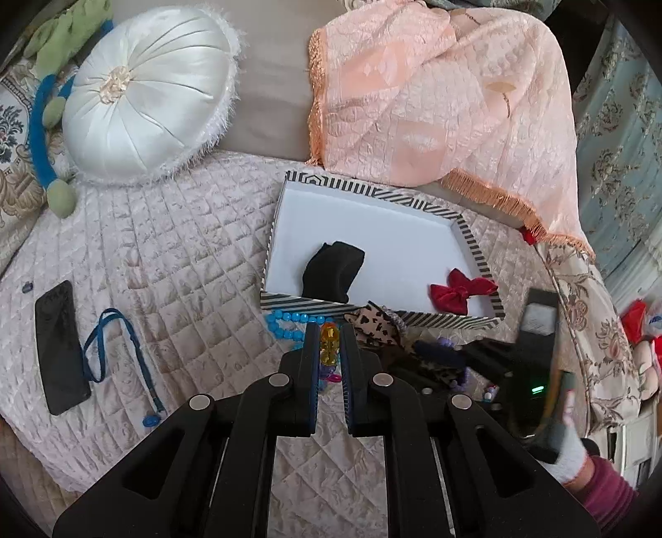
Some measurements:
- What's the depth to the white round cushion at pixel [153, 89] (cm)? Answer in a sentence.
- The white round cushion at pixel [153, 89] has a depth from the camera of 25.2cm.
- Work out how far the black pouch at pixel [333, 270] is from the camera's viewpoint. I need it in cm. Answer in a sentence.
- The z-distance from the camera to the black pouch at pixel [333, 270] is 26.0cm.
- Can you estimate how far the striped tray at pixel [440, 320] is from the black pouch at pixel [333, 270] (cm)? Answer in a sentence.
- In the real scene, the black pouch at pixel [333, 270] and the striped tray at pixel [440, 320] are separated by 14.4cm, point to point.
- Which is further off, the spot at [352, 175] or the striped tray at pixel [440, 320]? Answer in a sentence.
- Given the spot at [352, 175] and the striped tray at pixel [440, 320], the farther one from the lens is the spot at [352, 175].
- Tell me the distance between the camera and the red bow at pixel [460, 289]. I need it in cm. Answer in a sentence.
- The red bow at pixel [460, 289] is at a depth of 33.2cm.
- nearer the camera? the spot at [302, 331] or the spot at [337, 246]
Answer in a sentence.
- When the spot at [302, 331] and the spot at [337, 246] are compared by distance to the camera, the closer is the spot at [302, 331].
- At what distance from the camera does the spot at [290, 424] appear (cm)? Answer in a sentence.
- Seen from the camera, the spot at [290, 424] lies at a depth of 6.2cm.
